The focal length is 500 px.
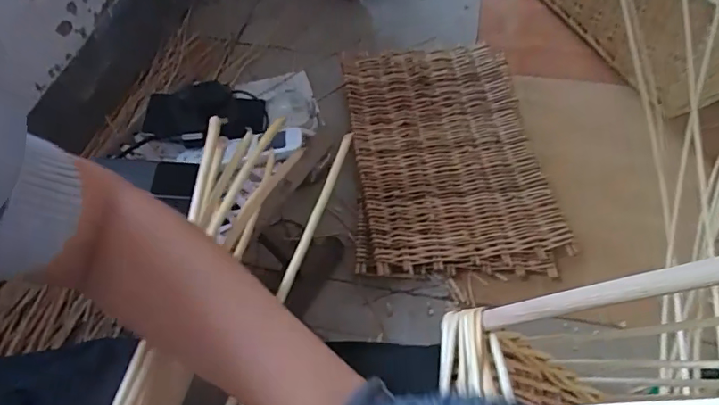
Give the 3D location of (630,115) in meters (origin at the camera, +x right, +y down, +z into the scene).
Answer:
(0.677, -0.218, 1.248)

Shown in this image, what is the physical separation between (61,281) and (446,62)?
104.6 cm

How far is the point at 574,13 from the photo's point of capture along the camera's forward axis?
1.455 meters

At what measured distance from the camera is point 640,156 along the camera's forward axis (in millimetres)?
976

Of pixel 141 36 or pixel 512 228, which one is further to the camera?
pixel 141 36

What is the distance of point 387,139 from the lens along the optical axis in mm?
1037

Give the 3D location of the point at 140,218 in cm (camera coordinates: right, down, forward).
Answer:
(-13.2, 0.9, 30.0)

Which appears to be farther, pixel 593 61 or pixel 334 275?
pixel 593 61

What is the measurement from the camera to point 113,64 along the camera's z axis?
3.615 ft

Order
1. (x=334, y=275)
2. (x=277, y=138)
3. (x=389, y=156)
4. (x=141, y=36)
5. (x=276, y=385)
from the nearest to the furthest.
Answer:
(x=276, y=385) < (x=277, y=138) < (x=334, y=275) < (x=389, y=156) < (x=141, y=36)

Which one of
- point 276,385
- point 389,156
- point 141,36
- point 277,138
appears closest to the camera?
point 276,385

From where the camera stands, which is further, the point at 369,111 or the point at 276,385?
the point at 369,111

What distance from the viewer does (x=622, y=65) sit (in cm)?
133.9

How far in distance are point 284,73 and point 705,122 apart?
3.381ft

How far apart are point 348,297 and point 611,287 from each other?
614mm

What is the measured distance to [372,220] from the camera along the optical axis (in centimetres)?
91.7

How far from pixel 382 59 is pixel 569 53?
55.5cm

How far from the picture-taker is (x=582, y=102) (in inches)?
49.91

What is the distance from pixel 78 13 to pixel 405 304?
807 millimetres

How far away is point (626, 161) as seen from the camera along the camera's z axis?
3.194 feet

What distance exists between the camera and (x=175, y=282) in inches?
11.69

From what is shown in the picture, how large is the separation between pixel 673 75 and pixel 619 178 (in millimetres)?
530

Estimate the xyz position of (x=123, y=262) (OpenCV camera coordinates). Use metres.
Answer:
(-0.139, 0.036, 0.295)
